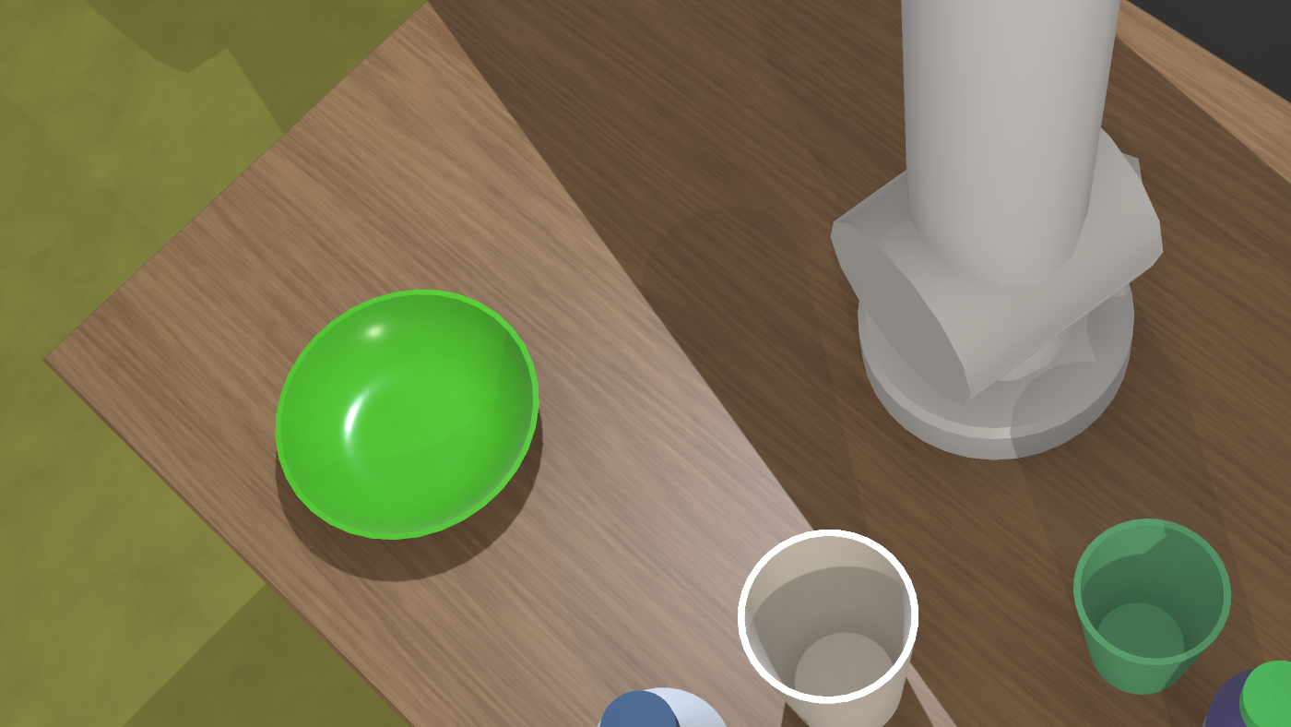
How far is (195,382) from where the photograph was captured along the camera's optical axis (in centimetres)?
105.6

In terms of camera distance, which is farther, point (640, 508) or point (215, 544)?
point (215, 544)

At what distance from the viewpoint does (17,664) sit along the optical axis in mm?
1790

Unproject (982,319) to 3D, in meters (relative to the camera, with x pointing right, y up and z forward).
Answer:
(0.147, 0.019, 0.847)

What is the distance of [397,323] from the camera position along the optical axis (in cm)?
103.0

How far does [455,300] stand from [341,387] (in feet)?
0.253

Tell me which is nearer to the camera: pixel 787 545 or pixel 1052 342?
pixel 787 545

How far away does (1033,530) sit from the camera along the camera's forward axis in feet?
3.100

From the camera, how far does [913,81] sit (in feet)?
2.413

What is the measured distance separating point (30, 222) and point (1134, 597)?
1.405m

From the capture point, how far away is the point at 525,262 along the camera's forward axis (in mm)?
1054

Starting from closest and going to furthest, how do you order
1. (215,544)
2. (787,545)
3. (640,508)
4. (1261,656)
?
1. (787,545)
2. (1261,656)
3. (640,508)
4. (215,544)

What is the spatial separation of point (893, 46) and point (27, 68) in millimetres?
1292

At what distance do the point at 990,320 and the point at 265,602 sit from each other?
1.078 metres

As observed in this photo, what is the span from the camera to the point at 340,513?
98.5cm

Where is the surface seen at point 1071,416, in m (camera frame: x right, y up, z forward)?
(0.205, -0.025, 0.932)

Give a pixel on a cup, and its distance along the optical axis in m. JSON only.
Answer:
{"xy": [831, 627], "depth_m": 0.929}

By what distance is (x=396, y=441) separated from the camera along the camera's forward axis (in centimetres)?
101.7
